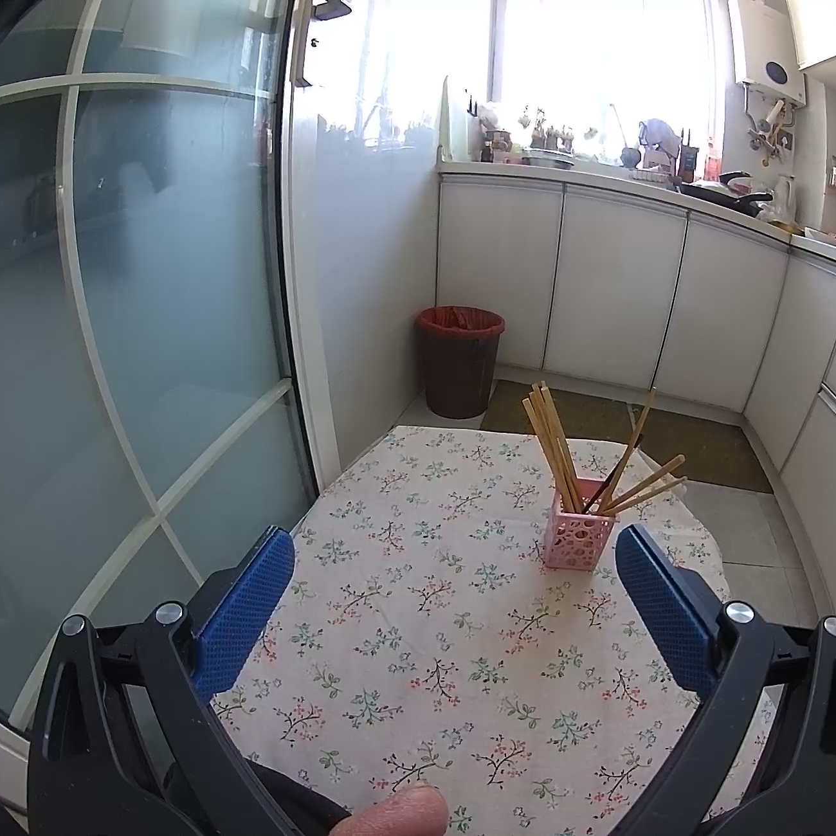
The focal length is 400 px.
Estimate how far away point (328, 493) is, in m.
0.58
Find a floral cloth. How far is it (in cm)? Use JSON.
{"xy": [423, 645], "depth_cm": 38.4}
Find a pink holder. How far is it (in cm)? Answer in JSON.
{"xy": [577, 538], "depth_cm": 44.9}
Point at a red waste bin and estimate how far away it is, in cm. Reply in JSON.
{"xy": [458, 341], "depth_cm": 109.7}
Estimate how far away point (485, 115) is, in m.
1.36
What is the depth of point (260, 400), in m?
0.45
